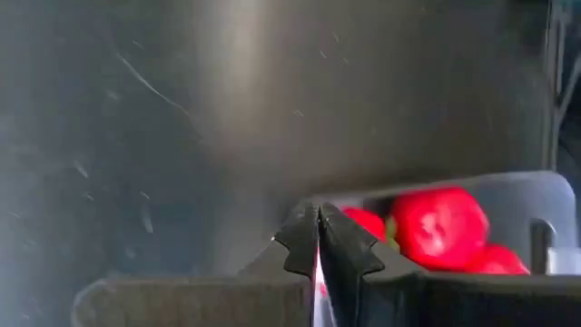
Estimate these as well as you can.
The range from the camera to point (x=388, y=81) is 0.26 m.
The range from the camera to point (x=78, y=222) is 0.21 m.
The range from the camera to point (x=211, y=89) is 0.23 m.
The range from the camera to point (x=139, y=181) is 0.22 m.
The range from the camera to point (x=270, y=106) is 0.24 m.
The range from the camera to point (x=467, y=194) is 0.22 m.
